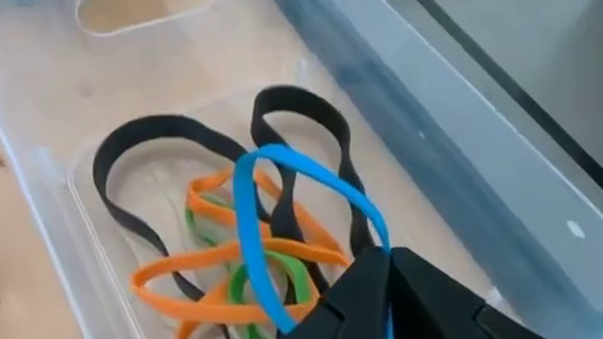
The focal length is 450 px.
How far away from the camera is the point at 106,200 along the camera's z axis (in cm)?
18.8

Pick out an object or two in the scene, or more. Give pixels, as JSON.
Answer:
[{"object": "bin", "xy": [549, 267]}]

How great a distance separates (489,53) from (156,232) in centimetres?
165.8

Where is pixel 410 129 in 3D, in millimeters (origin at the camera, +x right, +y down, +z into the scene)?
(52, -19, 212)

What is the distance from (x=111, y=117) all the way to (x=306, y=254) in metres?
0.125

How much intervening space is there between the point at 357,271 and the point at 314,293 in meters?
0.070

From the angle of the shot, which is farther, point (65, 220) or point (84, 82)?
point (84, 82)

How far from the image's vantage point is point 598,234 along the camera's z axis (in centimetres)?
12.2

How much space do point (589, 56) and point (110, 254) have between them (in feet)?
6.381

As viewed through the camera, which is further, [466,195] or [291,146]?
[291,146]

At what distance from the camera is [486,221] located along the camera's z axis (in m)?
0.174

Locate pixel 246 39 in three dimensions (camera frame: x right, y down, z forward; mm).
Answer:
(-31, -74, 264)

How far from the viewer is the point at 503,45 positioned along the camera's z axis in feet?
5.380

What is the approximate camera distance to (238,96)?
237mm

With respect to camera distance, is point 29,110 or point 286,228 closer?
point 286,228

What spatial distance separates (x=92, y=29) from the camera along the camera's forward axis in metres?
0.260

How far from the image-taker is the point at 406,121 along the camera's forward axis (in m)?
0.212

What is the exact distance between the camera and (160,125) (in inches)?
8.05
